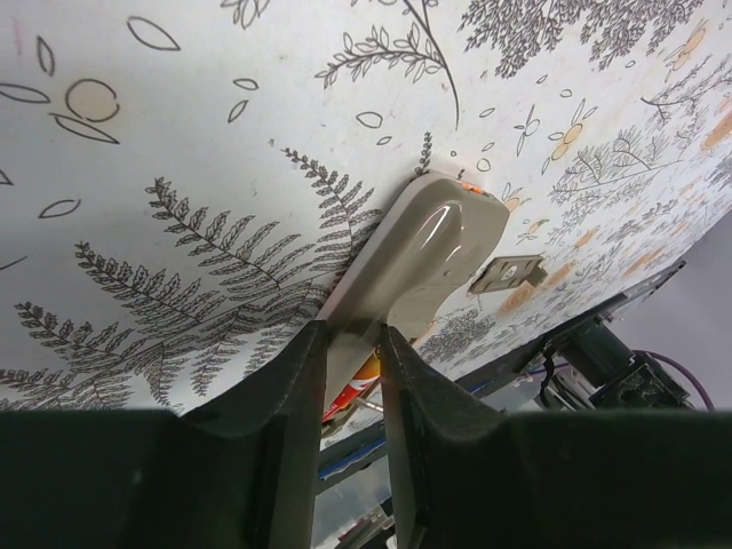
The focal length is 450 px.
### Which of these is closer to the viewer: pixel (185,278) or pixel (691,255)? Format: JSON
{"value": "pixel (185,278)"}

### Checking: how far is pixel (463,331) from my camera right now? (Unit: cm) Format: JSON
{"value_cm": 28.0}

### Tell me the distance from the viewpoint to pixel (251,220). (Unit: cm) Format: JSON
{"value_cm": 10.8}

